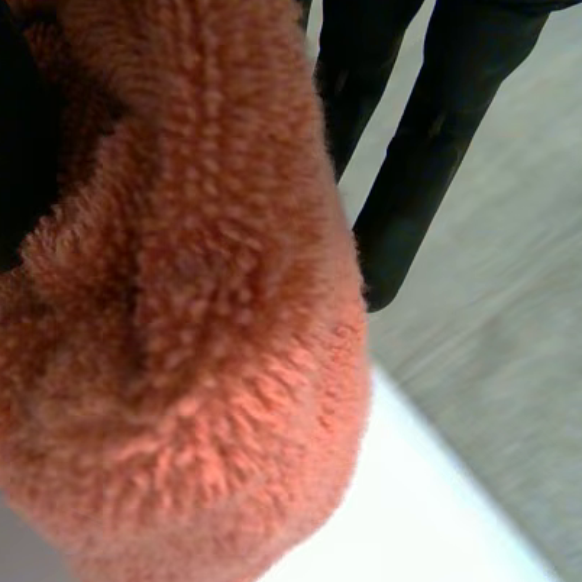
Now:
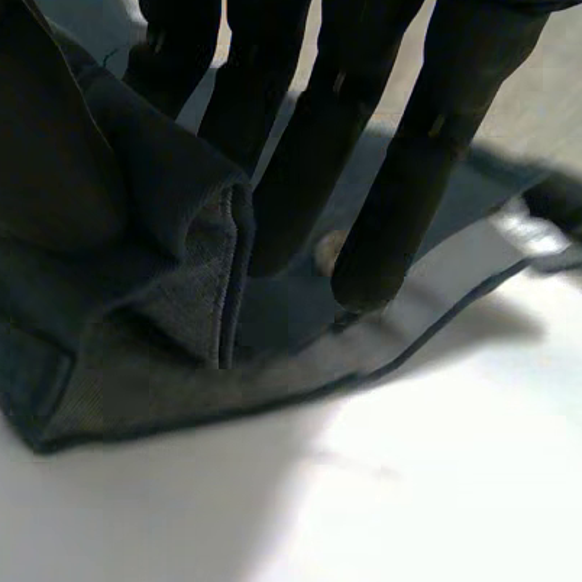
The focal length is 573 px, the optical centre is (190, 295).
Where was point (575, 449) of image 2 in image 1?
out of view
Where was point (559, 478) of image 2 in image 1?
out of view
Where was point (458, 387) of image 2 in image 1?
out of view
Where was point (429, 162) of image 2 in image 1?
on the gripper
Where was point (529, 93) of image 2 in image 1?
out of view
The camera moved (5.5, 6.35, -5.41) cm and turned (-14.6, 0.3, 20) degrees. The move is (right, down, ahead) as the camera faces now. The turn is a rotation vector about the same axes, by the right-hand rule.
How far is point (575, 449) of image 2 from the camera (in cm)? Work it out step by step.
In image 1: out of view, so can't triangulate
Depth ≈ 23.7 cm
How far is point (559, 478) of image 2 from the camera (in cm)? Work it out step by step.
In image 1: out of view, so can't triangulate
Depth ≈ 21.2 cm
